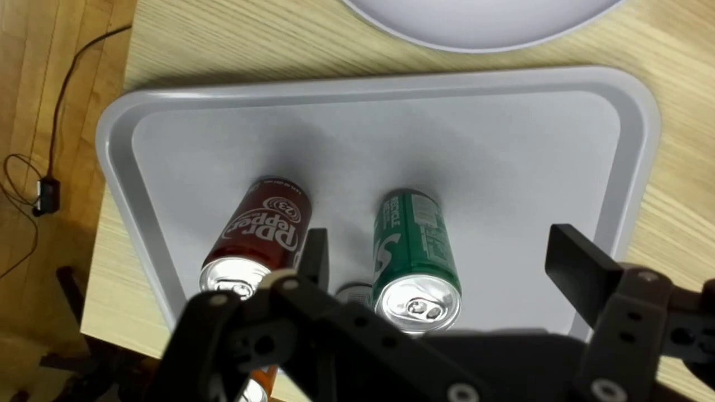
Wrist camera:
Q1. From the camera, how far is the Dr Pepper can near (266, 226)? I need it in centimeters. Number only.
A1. 27.1

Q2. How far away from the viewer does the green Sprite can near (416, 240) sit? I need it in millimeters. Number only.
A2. 263

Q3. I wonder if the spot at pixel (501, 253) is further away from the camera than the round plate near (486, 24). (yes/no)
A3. yes

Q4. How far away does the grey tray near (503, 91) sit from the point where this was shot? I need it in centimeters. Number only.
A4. 28.2

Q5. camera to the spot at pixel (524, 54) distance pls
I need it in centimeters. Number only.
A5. 27.6

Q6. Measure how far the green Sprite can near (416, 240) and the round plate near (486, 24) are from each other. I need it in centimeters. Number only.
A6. 14.6

